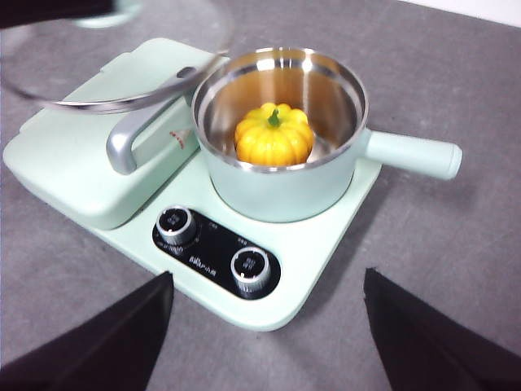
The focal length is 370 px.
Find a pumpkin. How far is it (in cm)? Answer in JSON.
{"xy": [273, 134], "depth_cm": 35.3}
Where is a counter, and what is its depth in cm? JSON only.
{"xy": [456, 244], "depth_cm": 39.1}
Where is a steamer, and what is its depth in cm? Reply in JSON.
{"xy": [282, 191], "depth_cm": 30.8}
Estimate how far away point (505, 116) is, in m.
0.49
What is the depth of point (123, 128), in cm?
34.0
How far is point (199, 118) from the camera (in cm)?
32.5
